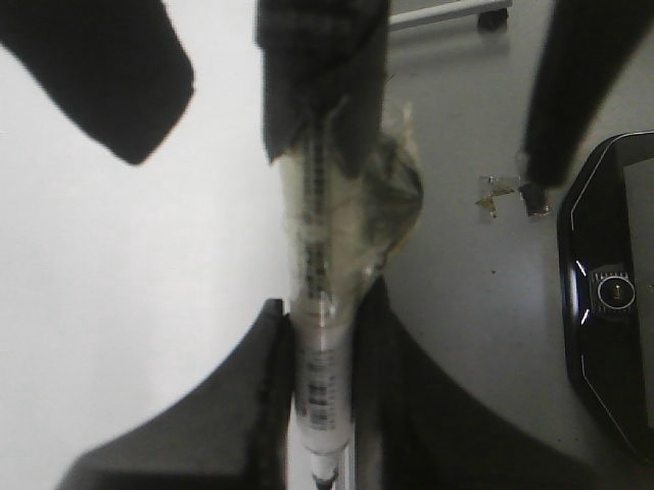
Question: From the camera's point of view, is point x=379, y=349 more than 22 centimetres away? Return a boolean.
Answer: False

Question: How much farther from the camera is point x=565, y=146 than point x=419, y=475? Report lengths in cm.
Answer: 19.2

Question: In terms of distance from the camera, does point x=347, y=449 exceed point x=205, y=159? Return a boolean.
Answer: False

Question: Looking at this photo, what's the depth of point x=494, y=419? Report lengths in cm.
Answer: 7.5

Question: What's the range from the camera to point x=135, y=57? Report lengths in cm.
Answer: 7.6

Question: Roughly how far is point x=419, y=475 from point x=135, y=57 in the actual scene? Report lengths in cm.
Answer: 7.0

